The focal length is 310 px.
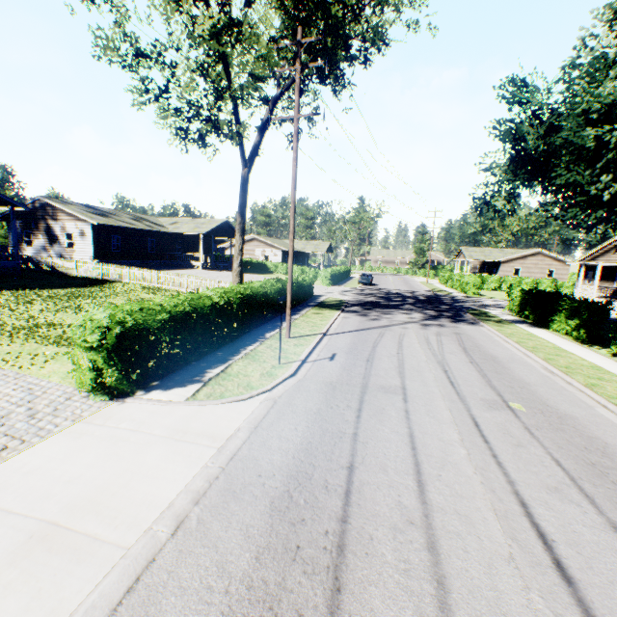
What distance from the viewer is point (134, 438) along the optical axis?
598cm

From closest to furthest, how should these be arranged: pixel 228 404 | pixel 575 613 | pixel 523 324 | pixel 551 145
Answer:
pixel 575 613 → pixel 228 404 → pixel 551 145 → pixel 523 324

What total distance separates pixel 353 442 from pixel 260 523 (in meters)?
2.59

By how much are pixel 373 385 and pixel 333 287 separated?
28645 mm

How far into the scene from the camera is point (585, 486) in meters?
5.35

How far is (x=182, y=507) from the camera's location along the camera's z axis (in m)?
4.47

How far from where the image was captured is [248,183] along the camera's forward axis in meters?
18.2

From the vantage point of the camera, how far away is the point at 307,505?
15.2 feet

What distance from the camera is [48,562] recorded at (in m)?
3.59

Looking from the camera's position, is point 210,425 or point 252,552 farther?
point 210,425

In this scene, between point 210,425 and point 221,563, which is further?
point 210,425

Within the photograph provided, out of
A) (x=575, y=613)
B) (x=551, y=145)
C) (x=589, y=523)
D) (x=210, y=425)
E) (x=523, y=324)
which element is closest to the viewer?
(x=575, y=613)

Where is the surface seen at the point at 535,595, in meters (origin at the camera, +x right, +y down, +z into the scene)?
(2.61, 3.30, 3.55)

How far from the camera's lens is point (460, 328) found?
708 inches

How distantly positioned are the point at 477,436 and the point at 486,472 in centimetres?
128

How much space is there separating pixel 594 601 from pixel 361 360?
819cm

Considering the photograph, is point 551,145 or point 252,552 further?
point 551,145

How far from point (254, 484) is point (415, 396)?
17.4 ft

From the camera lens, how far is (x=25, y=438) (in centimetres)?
588

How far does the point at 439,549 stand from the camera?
159 inches

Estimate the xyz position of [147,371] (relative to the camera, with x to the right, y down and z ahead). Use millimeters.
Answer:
(-4232, 1665, 8133)

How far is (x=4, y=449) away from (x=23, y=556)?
2.86 meters

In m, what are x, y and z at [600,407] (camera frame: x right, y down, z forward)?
(8.09, 2.74, 8.56)
